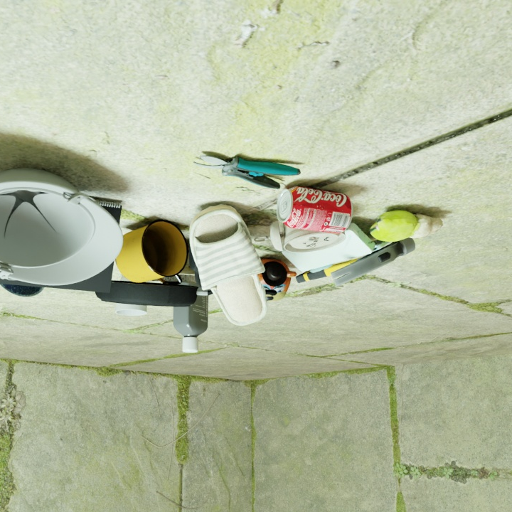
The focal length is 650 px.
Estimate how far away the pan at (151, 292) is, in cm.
127.5
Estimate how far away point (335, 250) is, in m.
1.19
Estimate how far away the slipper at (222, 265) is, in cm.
113.6
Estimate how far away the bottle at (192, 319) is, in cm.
150.5
